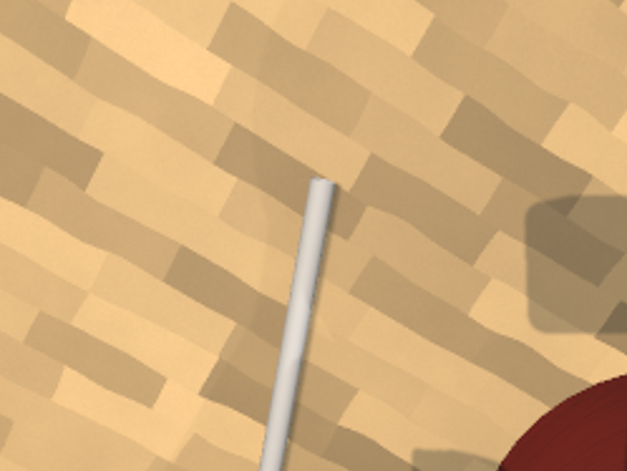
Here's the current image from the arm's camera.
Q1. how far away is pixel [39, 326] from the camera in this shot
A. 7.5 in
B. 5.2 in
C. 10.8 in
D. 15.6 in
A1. A

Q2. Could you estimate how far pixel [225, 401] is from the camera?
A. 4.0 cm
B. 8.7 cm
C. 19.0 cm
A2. C

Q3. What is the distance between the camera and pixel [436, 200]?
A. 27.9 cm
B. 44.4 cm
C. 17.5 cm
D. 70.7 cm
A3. C

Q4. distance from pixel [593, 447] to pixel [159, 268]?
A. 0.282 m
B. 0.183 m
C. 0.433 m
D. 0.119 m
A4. D

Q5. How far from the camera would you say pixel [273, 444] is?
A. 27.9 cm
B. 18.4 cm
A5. B

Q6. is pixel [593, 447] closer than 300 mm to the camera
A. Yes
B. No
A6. A

